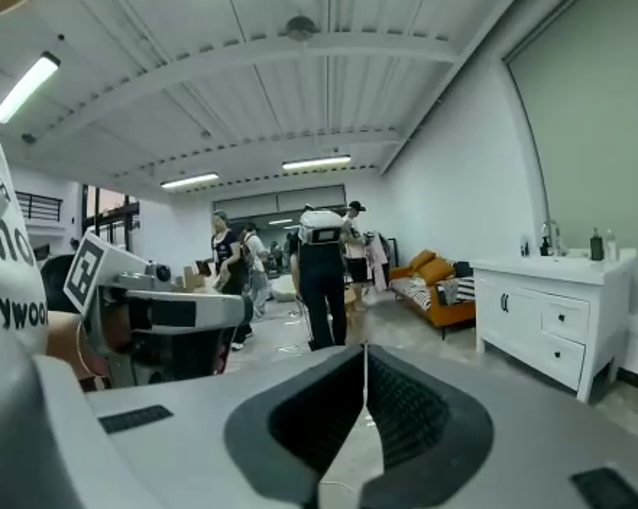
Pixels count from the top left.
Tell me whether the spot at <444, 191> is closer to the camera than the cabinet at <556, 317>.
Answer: no
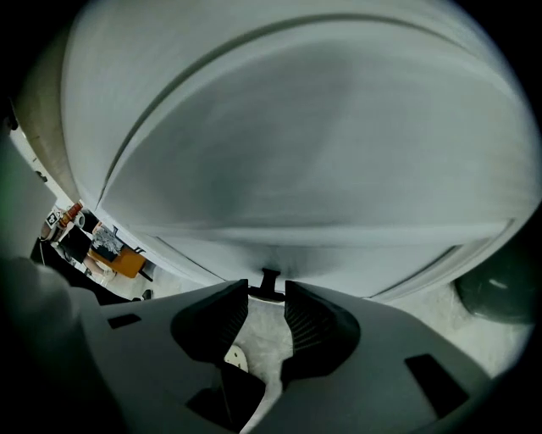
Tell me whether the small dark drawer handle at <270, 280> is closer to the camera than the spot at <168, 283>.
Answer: yes
